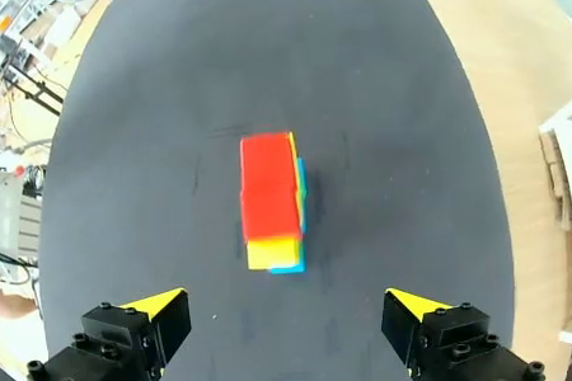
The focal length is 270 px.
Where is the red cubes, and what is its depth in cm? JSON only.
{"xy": [266, 186], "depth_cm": 14.9}
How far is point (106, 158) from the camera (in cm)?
30.8
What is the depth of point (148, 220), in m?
0.281
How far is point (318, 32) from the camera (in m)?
0.314
